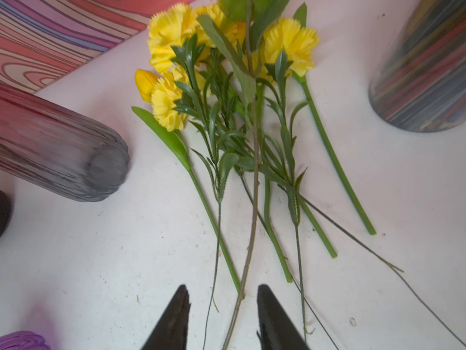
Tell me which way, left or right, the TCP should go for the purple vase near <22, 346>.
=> Left
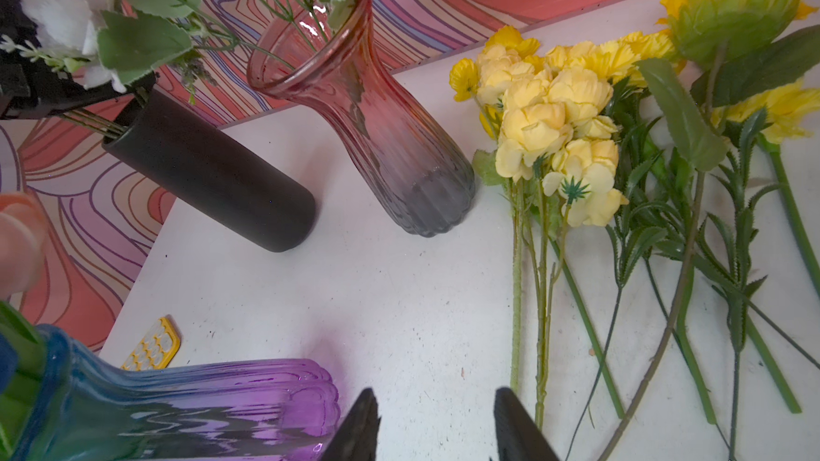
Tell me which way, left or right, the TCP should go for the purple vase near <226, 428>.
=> Left
